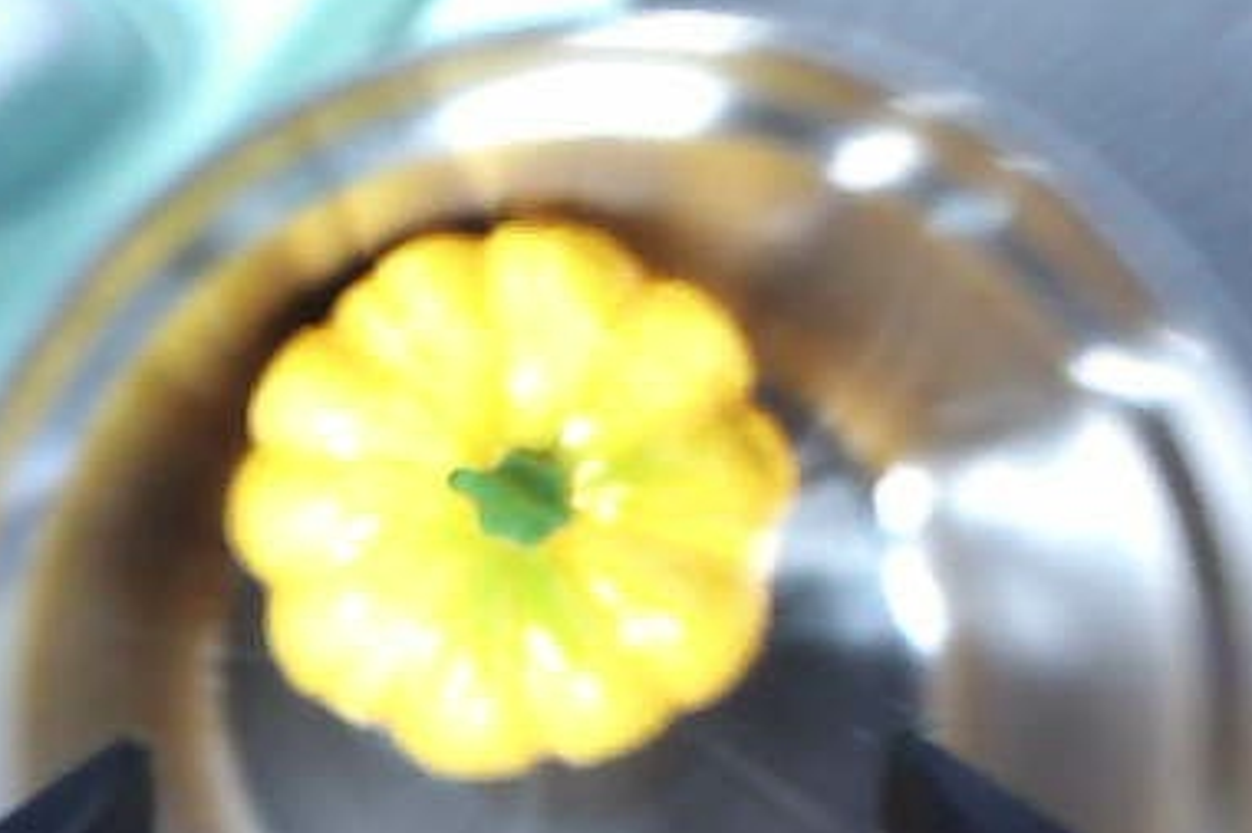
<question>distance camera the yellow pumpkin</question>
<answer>0.19 meters, roughly.</answer>
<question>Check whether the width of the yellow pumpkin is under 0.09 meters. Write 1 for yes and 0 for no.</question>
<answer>1</answer>
